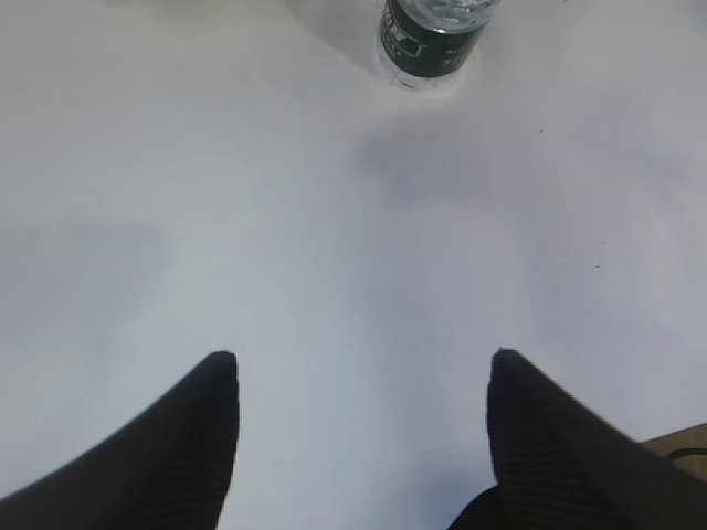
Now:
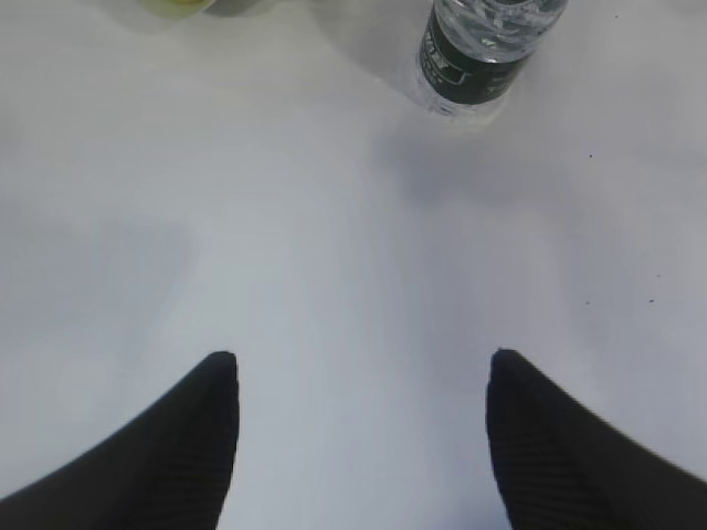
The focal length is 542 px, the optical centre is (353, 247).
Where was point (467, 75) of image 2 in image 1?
[423, 47]
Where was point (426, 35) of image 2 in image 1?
[386, 9]
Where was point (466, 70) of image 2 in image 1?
[422, 41]
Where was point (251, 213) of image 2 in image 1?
[218, 184]
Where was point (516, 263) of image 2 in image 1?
[474, 230]
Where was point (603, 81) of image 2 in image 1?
[555, 57]
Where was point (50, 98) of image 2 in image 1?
[16, 71]
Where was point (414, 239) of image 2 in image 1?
[377, 208]
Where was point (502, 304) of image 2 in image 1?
[460, 269]
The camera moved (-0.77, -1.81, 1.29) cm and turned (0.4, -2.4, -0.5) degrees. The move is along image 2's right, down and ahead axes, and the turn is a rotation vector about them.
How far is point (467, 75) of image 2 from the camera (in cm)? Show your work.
Same point in image 1: (423, 47)
Lens distortion: small
Without the rotation = (423, 47) rotated by (-0.4, 2.4, 0.5) degrees = (448, 51)
Shift in y = 51 - 75 = -24 px
Pixels from centre = 51 - 247 = -196 px
Depth = (focal length × move down - pixels from centre × move ahead) / shift = (542 × (-1.81) - (-196) × 1.29) / (-24) = (-981.02 - (-252.84)) / (-24) = -728.18 / (-24) = 30.3 cm
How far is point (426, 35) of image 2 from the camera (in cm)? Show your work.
Same point in image 1: (386, 9)
Lens distortion: small
Without the rotation = (386, 9) rotated by (-0.4, 2.4, 0.5) degrees = (411, 13)
Shift in y = 13 - 35 = -22 px
Pixels from centre = 13 - 247 = -234 px
Depth = (focal length × move down - pixels from centre × move ahead) / shift = (542 × (-1.81) - (-234) × 1.29) / (-22) = (-981.02 - (-301.86)) / (-22) = -679.16 / (-22) = 30.9 cm
